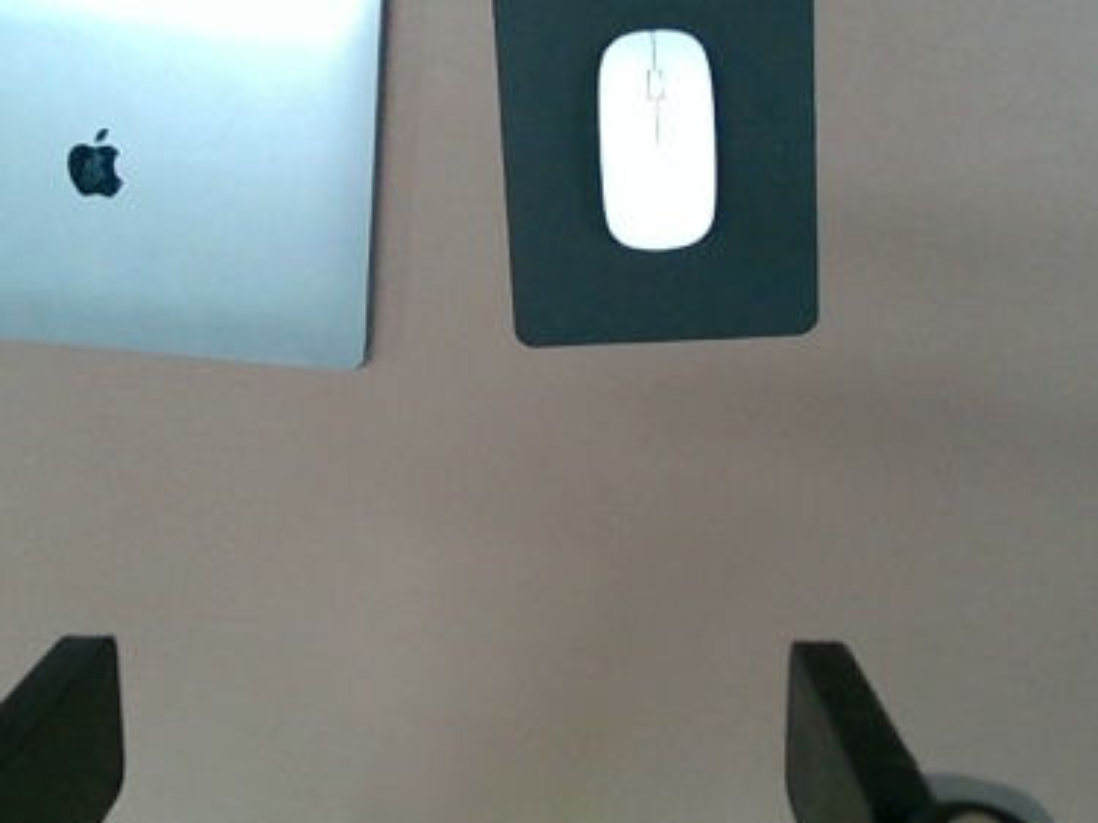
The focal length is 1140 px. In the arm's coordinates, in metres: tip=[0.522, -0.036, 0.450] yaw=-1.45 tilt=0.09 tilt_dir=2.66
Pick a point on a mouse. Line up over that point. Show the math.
Mouse: pixel (654, 68)
Going straight down, the gripper lands at: (550, 245)
Gap right in the image ≈ 0.054 m
Gap up in the image ≈ 0.092 m
Image right, in the arm's axes = (cos(yaw), sin(yaw)) = (cos(-1.45), sin(-1.45)) = (0.121, -0.993)
Image up, in the arm's axes = (-sin(yaw), cos(yaw)) = (0.993, 0.121)
Move = gap right × image right + gap up × image up = 0.054 × (0.121, -0.993) + 0.092 × (0.993, 0.121) = (0.098, -0.042) m
Goal = tip + move = (0.522, -0.036) + (0.098, -0.042) = (0.620, -0.078) m
Length of the move = √(0.098² + (-0.042)²) = 0.107 m
Lined up before moving (within 0.02 m)? 0.107 ≥ 0.02, so no
